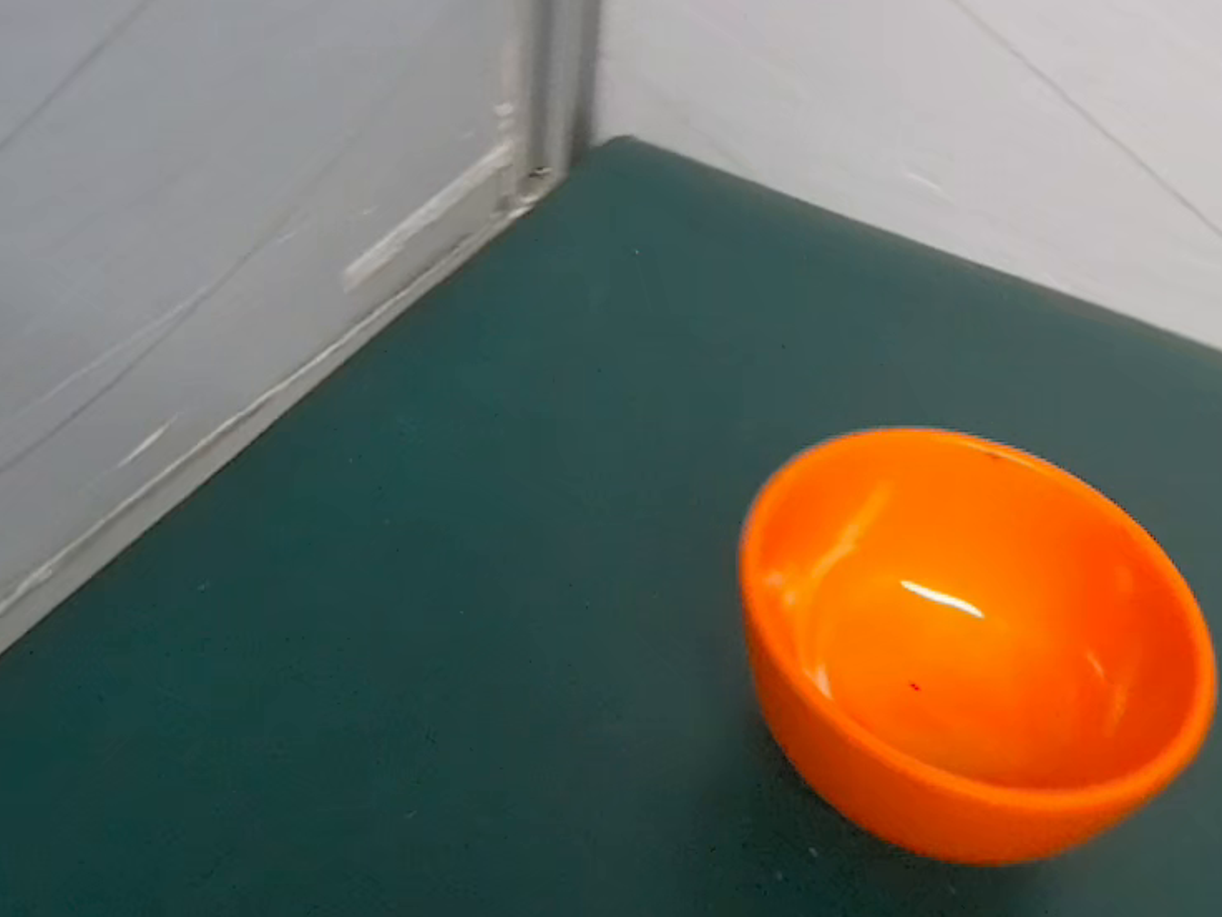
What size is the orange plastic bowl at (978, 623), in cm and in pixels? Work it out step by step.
Real span ≈ 11.1 cm
Opposite edges: (811, 449), (1110, 824)
Apparent span = sqrt((1110 - 811)^2 + (824 - 449)^2) = 480 px
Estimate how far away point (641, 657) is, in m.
0.297
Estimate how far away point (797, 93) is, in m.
0.463
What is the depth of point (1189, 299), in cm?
46.6
